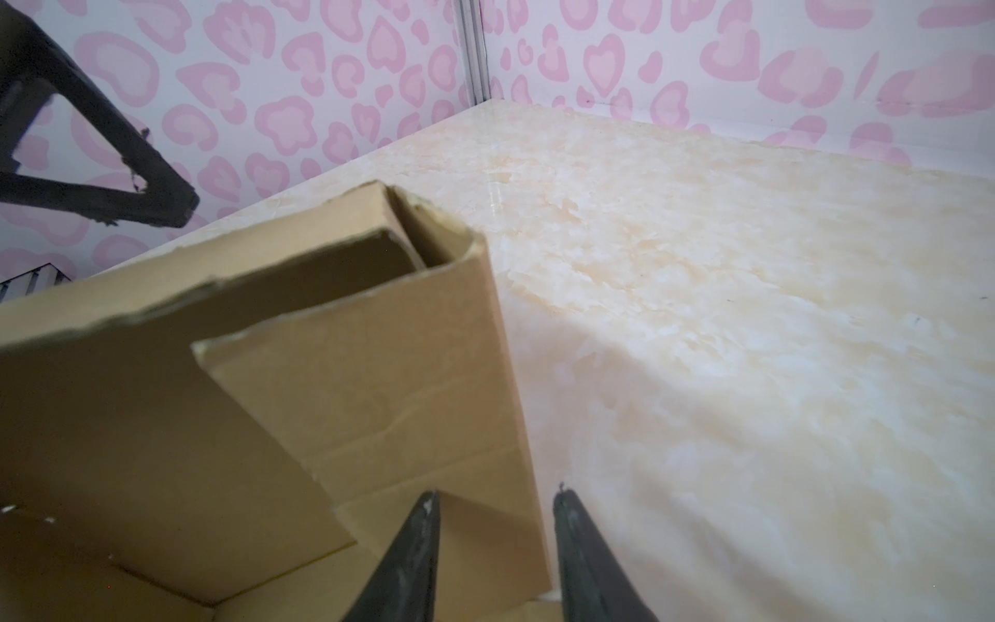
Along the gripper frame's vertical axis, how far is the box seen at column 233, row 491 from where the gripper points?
26 mm down.
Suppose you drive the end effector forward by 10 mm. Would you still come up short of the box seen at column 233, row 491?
Yep.
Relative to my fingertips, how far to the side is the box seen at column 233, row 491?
98 mm left.
